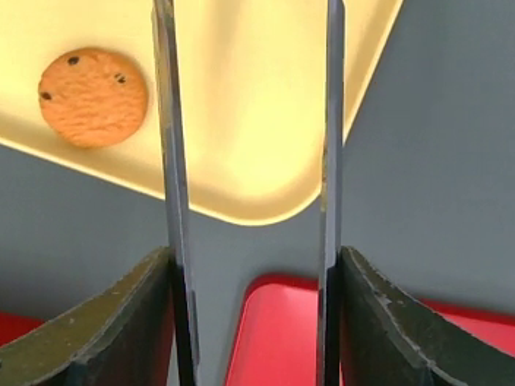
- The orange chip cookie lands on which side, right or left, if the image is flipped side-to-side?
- Right
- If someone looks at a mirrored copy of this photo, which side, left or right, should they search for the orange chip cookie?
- Right
